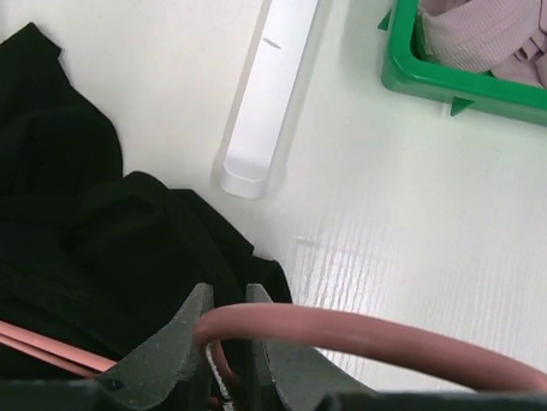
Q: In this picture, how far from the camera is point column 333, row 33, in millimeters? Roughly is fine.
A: 329
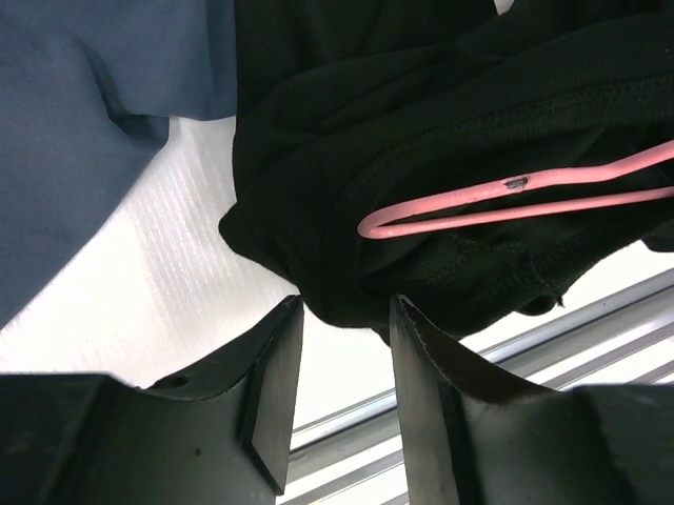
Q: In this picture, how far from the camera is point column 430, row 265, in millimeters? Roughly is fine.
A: 152
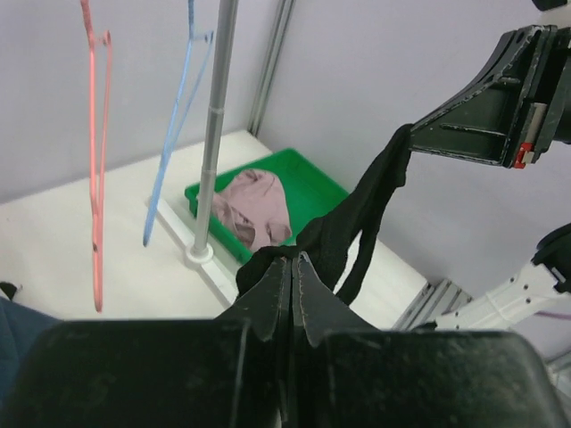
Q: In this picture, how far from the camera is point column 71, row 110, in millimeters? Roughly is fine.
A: 676
